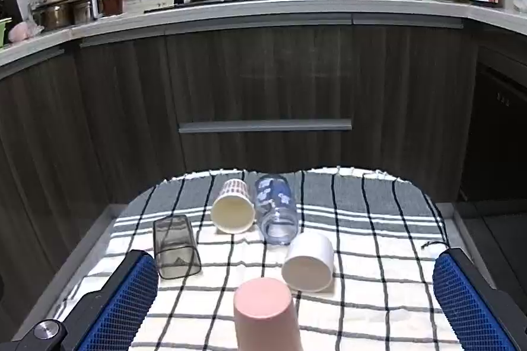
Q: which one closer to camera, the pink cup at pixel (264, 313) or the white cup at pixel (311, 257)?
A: The pink cup, it seems.
